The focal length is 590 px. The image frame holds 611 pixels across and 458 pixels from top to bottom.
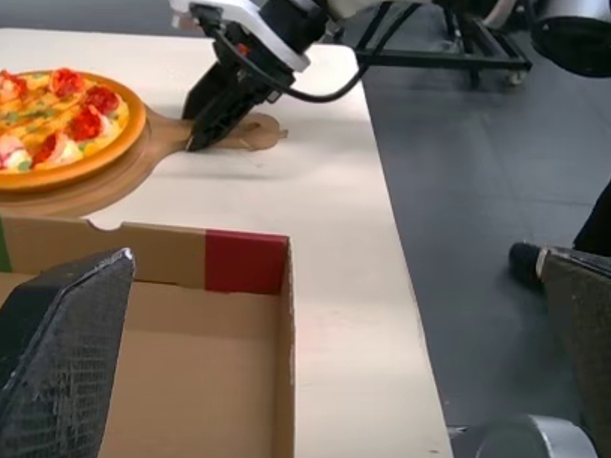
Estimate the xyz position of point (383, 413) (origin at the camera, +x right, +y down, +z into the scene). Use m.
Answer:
(0.040, 0.095, 0.308)

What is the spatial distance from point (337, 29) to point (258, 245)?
0.190 m

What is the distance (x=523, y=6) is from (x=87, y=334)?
0.372m

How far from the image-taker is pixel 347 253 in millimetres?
393

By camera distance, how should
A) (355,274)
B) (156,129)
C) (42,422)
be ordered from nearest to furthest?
(42,422), (355,274), (156,129)

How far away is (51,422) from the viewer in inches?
2.62

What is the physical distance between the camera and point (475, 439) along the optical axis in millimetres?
449

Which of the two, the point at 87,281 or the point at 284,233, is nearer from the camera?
the point at 87,281

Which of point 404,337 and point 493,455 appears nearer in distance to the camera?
point 404,337

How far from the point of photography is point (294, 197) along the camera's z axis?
430 mm

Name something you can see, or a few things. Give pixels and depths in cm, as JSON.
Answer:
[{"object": "handle", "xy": [255, 129], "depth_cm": 48.3}]

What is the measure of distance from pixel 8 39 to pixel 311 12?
34.9cm

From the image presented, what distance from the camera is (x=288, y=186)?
17.27 inches

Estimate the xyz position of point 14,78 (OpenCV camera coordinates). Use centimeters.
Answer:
(-22.7, -11.7, 44.7)

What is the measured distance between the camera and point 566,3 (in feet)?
1.152

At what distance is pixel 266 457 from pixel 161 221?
0.177 meters

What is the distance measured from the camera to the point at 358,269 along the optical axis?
382mm

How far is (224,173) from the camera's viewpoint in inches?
17.39
